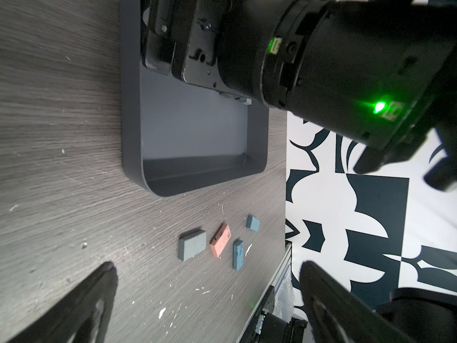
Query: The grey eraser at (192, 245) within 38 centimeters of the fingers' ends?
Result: Yes
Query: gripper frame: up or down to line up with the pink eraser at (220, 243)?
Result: Down
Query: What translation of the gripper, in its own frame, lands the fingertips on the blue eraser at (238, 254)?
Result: Right by 6.5 centimeters; down by 21.7 centimeters; forward by 18.9 centimeters
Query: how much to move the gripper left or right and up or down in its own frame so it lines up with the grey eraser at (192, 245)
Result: Left by 1.5 centimeters; down by 11.3 centimeters
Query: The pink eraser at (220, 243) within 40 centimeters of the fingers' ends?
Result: Yes
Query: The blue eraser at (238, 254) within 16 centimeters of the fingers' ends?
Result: No
